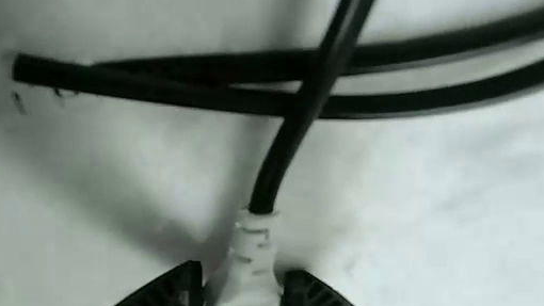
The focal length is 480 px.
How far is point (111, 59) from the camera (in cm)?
9.1
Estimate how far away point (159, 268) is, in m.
0.128
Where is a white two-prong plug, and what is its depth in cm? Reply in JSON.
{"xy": [239, 293], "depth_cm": 11.6}
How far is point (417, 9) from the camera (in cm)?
7.9
